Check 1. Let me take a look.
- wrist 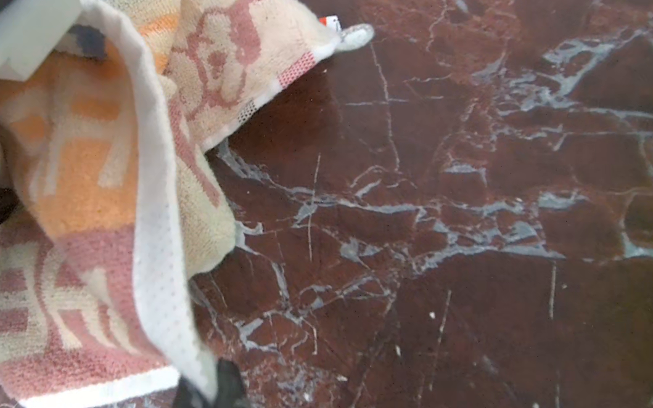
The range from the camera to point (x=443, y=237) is 19 cm.
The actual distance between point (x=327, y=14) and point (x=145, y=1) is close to 10 cm.
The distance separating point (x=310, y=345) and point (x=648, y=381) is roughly 12 cm.
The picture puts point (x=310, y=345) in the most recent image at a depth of 18 cm.
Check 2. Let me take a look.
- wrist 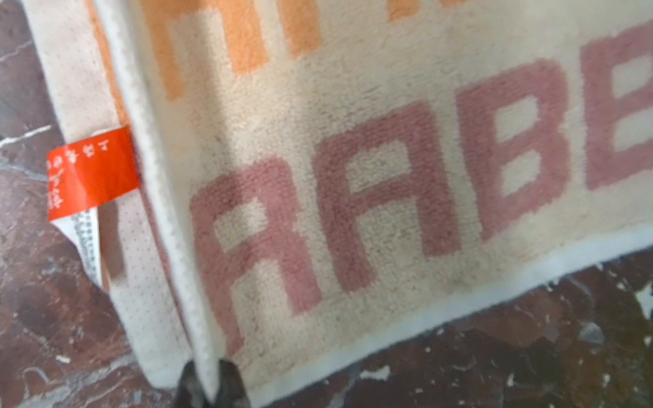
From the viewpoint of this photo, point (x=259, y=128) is 11 cm away.
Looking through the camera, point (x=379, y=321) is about 14 cm away.
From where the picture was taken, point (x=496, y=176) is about 14 cm away.
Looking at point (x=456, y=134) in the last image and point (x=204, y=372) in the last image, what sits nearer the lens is point (x=204, y=372) in the last image.
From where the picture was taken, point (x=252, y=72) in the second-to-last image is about 17 cm away.
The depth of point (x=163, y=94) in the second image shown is 9 cm.
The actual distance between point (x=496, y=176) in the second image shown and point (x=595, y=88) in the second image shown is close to 4 cm.
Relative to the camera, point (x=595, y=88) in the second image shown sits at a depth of 14 cm.
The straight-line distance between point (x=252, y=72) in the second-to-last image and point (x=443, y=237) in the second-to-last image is 10 cm.
